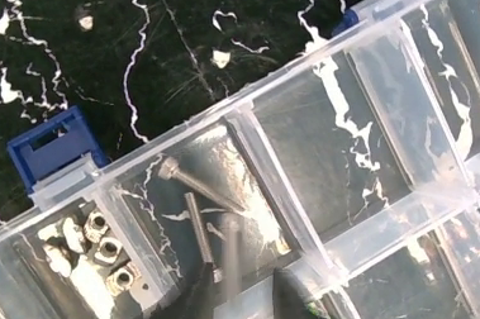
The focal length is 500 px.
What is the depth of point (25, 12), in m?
0.170
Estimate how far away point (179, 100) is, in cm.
18.2
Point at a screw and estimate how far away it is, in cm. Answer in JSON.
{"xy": [169, 170], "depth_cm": 18.4}
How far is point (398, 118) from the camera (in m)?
0.191
